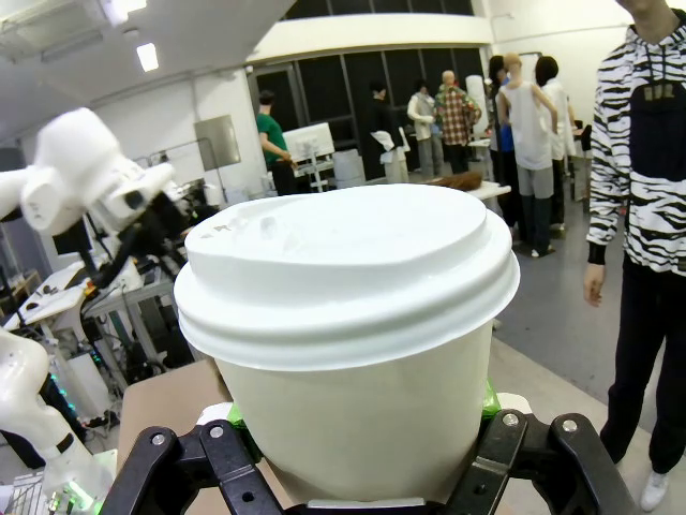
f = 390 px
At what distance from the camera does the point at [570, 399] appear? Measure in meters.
Around 1.60m
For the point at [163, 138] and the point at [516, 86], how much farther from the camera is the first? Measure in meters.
Around 2.96m
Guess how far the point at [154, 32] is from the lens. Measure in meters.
Around 2.92m
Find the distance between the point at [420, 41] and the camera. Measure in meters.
Around 6.36m
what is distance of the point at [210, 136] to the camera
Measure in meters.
Around 5.74m
